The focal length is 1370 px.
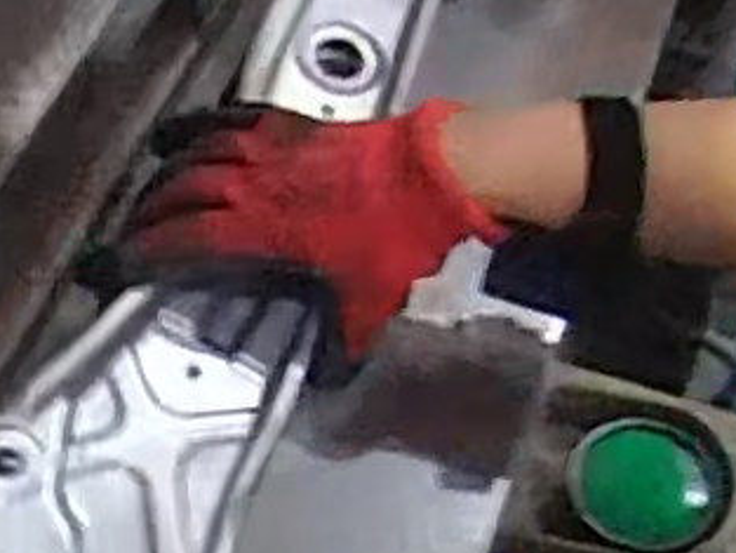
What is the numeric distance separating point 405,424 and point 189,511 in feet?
0.46

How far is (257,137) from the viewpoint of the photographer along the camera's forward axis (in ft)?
1.83

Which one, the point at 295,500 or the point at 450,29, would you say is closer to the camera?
the point at 295,500

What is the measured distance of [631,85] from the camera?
728mm

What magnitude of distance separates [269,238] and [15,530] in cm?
14.5

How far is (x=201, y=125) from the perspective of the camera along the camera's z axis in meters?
0.57

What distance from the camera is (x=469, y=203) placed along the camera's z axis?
0.53m

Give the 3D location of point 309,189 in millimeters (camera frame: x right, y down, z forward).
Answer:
(-23, -34, 531)

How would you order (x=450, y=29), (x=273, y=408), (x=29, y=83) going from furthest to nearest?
(x=450, y=29)
(x=273, y=408)
(x=29, y=83)

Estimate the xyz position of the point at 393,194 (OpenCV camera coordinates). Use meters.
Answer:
(0.010, -0.032, 0.526)

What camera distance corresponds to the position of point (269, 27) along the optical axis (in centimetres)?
65.2

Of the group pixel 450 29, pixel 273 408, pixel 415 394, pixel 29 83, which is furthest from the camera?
pixel 450 29

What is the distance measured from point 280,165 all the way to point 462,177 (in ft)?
0.24

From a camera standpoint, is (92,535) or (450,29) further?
(450,29)

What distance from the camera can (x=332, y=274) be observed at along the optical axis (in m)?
0.55

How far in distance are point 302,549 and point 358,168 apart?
157mm

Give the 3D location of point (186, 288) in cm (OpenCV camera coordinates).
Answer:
(-7.5, 0.5, 56.1)

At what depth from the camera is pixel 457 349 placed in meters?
0.62

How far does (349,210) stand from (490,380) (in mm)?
141

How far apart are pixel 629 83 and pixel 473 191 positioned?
0.767ft

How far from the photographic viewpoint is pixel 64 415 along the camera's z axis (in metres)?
0.53

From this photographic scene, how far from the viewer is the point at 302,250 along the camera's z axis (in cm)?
53.8

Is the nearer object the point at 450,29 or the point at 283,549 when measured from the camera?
the point at 283,549
